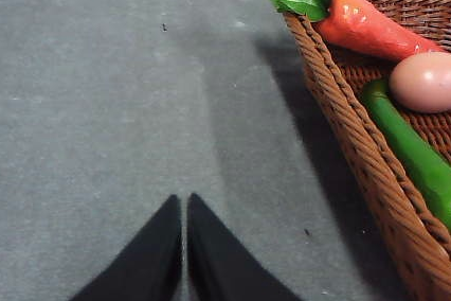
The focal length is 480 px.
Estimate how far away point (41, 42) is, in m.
0.435
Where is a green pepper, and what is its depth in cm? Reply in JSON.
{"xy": [427, 171], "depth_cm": 25.8}
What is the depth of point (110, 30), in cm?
46.6
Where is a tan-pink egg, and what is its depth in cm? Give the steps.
Position in the image: (433, 81)
Edge pixels: (432, 51), (432, 112)
Size in the image = 112 - 51 = 61 px
Actual size ~ 4.5 cm
Distance = focal length * actual size / size in the image = 480 * 4.5 / 61 = 35.4 cm
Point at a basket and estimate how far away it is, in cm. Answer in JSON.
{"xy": [389, 156], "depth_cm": 23.1}
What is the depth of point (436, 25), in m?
0.418
